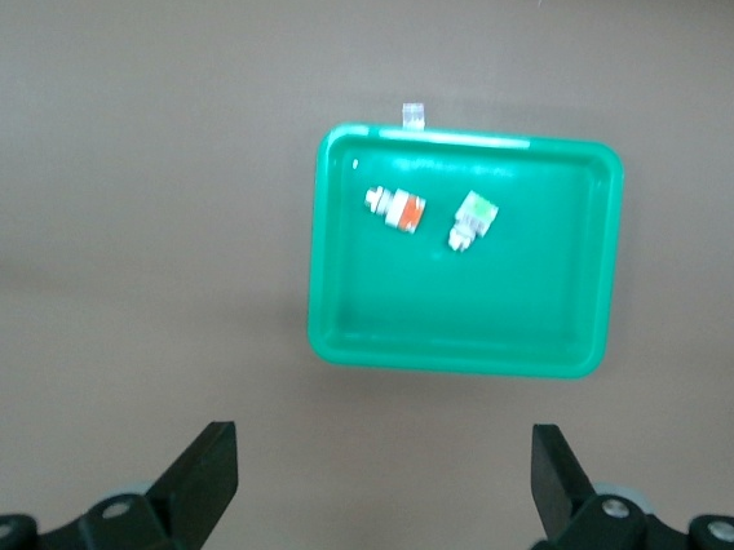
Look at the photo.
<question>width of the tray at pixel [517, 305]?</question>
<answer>Around 33.1 centimeters.</answer>
